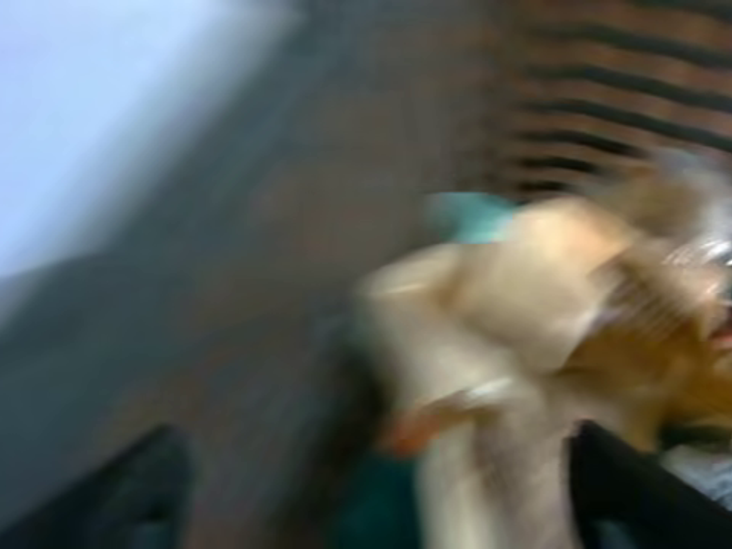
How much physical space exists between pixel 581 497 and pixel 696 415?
0.166 meters

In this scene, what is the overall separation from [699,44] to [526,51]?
0.271 ft

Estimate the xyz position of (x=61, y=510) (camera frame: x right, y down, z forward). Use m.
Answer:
(-0.039, 0.030, 0.064)

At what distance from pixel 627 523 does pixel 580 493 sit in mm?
16

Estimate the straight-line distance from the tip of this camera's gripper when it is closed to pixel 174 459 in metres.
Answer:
0.039

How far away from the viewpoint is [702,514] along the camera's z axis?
0.062 metres

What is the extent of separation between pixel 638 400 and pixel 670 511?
0.170 metres

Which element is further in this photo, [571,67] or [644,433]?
[571,67]

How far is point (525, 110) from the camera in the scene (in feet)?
0.963

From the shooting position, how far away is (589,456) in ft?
0.276

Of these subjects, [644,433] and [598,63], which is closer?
[644,433]

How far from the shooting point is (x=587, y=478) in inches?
3.31

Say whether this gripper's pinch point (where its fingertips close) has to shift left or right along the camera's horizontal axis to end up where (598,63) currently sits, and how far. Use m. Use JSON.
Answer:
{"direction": "right", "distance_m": 0.123}

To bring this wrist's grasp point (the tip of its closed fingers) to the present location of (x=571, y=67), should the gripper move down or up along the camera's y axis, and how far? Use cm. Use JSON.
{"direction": "up", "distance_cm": 15.0}

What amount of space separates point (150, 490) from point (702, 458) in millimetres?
223

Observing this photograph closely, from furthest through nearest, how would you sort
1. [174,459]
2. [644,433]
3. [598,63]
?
[598,63], [644,433], [174,459]

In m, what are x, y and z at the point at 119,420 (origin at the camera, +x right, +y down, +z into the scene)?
(-0.057, 0.034, 0.118)

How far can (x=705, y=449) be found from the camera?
0.676 feet

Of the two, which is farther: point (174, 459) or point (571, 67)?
point (571, 67)

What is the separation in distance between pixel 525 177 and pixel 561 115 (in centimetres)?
4.6

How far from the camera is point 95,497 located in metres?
0.068

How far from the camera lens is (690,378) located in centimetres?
20.7

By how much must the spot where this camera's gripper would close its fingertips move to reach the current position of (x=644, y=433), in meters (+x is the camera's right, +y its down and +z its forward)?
(0.120, 0.037, 0.118)

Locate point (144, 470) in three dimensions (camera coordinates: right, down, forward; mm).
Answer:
(-34, 31, 78)

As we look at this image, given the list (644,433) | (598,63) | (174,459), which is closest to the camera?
(174,459)

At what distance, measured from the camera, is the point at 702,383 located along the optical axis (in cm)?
20.7

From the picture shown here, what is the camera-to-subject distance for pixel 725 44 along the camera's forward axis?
8.89 inches
